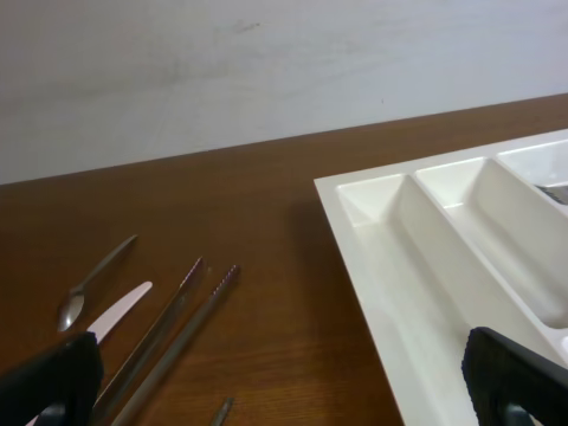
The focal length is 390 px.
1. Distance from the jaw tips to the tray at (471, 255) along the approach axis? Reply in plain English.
Moving straight along its axis, the tool tip reaches the level of the tray at (471, 255) after 17.1 cm.
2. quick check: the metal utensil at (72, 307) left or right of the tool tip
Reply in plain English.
To line up with the metal utensil at (72, 307), the gripper must shift left.
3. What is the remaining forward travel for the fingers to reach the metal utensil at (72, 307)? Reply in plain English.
Measured along the approach axis, the fingertips are short of the metal utensil at (72, 307) by 21.1 cm.
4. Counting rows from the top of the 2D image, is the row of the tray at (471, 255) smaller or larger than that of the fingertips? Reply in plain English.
The row number is smaller for the tray at (471, 255).
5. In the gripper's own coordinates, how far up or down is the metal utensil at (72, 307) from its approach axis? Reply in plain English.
The gripper's vertical error to the metal utensil at (72, 307), expressed in its own frame, is 16.3 cm down.
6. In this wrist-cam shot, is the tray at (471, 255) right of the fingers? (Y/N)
Y.
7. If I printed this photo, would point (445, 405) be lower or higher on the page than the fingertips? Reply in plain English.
In the photo, point (445, 405) appears lower than the fingertips.
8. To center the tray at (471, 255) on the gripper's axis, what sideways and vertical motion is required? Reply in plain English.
The in-plane displacement from the gripper axis to the tray at (471, 255) amounts to 13.8 cm right and 8.0 cm down.
